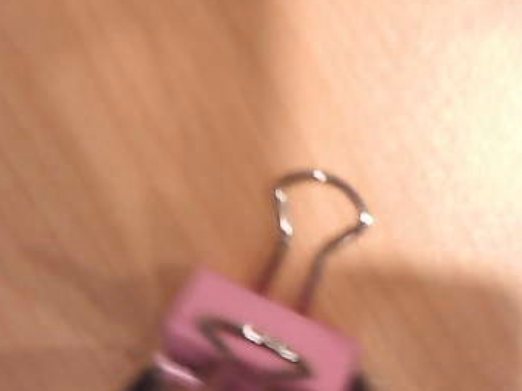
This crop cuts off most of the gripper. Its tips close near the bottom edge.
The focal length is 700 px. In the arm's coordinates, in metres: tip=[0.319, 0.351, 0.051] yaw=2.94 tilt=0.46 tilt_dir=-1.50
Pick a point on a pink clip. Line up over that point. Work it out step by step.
Pink clip: at (236, 345)
Going straight down, the gripper lands at: (249, 385)
Error right in the image ≈ -0.001 m
Error up in the image ≈ 0.008 m
Image right, in the arm's axes = (cos(yaw), sin(yaw)) = (cos(2.94), sin(2.94)) = (-0.980, 0.200)
Image up, in the arm's axes = (-sin(yaw), cos(yaw)) = (-0.200, -0.980)
Move = error right × image right + error up × image up = -0.001 × (-0.980, 0.200) + 0.008 × (-0.200, -0.980) = (-0.001, -0.008) m
Target = tip + move = (0.319, 0.351) + (-0.001, -0.008) = (0.318, 0.343) m
Distance to move = √((-0.001)² + (-0.008)²) = 0.008 m
Lined up before moving (within 0.02 m)? 0.008 < 0.02, so yes
